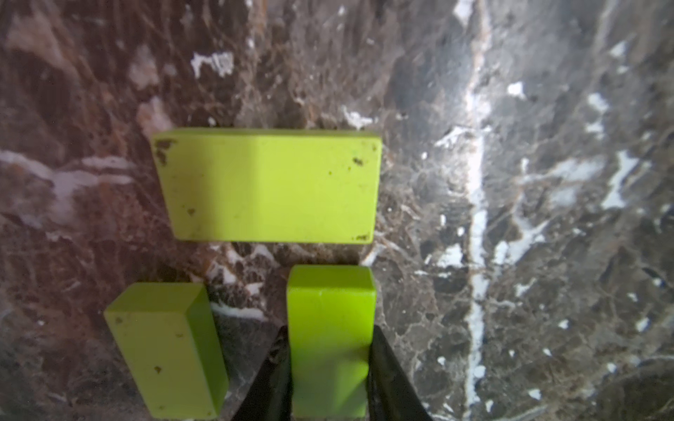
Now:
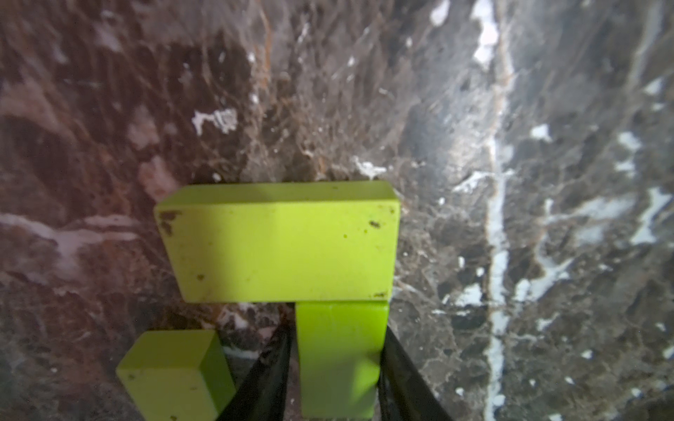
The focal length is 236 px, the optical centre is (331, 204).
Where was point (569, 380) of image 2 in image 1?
[546, 352]
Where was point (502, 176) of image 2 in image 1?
[480, 133]
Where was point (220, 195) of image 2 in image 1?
[214, 132]
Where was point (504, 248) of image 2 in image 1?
[483, 207]
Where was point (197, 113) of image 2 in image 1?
[196, 55]
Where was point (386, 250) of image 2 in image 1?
[368, 189]
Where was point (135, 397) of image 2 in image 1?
[121, 345]
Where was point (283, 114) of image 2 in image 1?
[277, 60]
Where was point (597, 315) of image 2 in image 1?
[572, 282]
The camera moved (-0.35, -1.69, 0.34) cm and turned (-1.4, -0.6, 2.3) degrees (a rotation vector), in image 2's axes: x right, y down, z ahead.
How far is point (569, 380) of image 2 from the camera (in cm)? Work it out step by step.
Same point in image 1: (546, 352)
Lens distortion: small, but non-square pixels can throw off triangulation
Depth by eye ≈ 10.6 cm
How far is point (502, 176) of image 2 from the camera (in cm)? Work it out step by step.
Same point in image 1: (480, 133)
Lens distortion: small
Without the rotation = (480, 133) rotated by (1.4, 0.6, -2.3) degrees = (482, 120)
Disparity in y = 120 - 176 = -56 px
Pixels from centre = 120 - 204 = -84 px
Depth = (focal length * move down - pixels from centre * move ahead) / disparity = (236 * (-1.69) - (-84) * 0.34) / (-56) = (-398.84 - (-28.56)) / (-56) = -370.28 / (-56) = 6.6 cm
